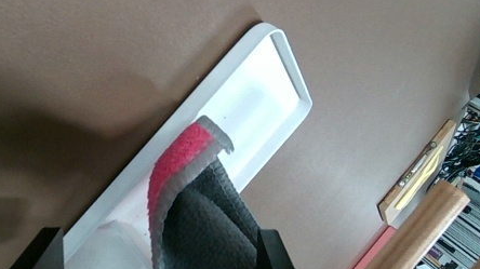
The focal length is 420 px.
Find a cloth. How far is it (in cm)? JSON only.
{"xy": [203, 229], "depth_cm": 14.6}
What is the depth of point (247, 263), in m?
0.14
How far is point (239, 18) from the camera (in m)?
0.18
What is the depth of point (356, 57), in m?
0.30
